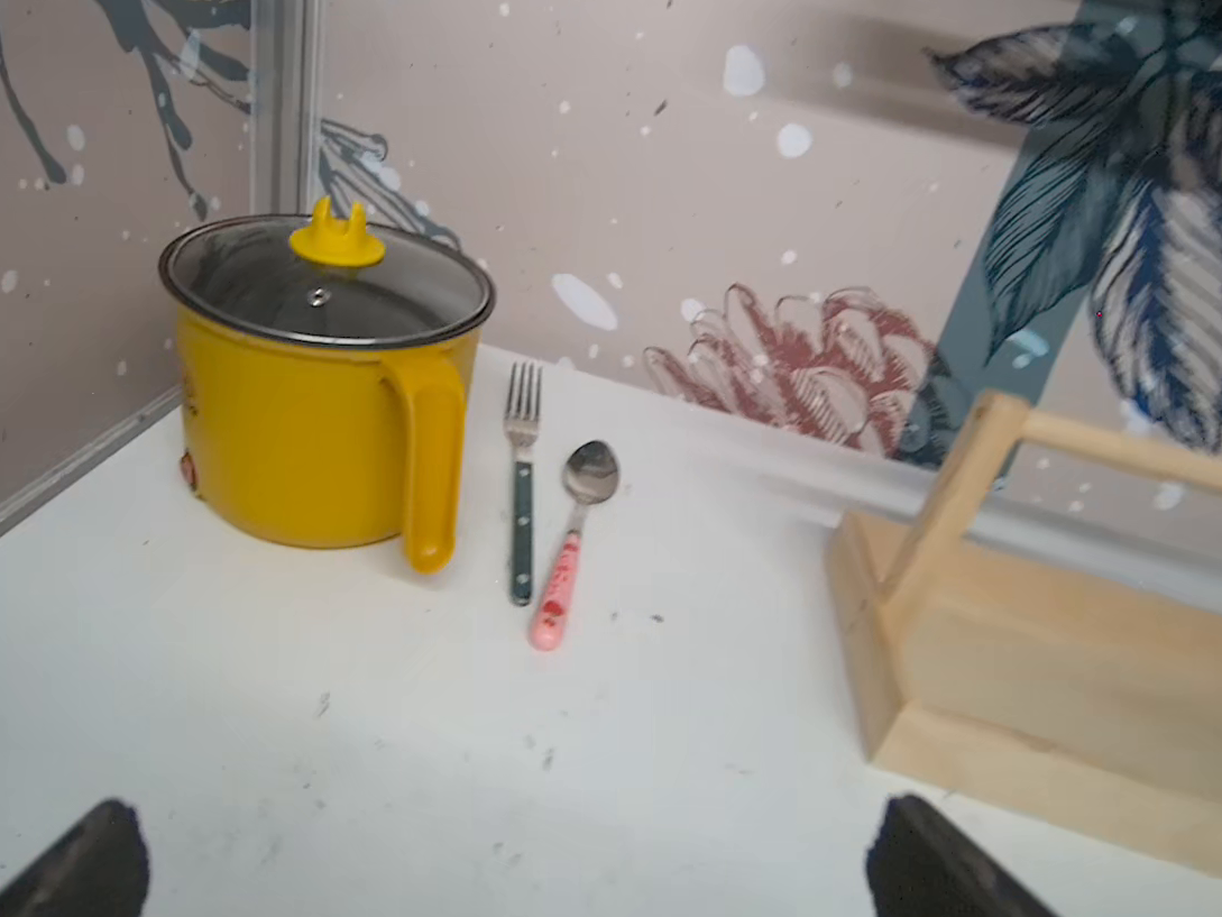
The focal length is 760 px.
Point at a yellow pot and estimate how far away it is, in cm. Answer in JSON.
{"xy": [325, 338], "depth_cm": 33.2}
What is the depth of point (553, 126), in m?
0.602
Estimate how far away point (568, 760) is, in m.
0.322
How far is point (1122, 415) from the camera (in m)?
0.587
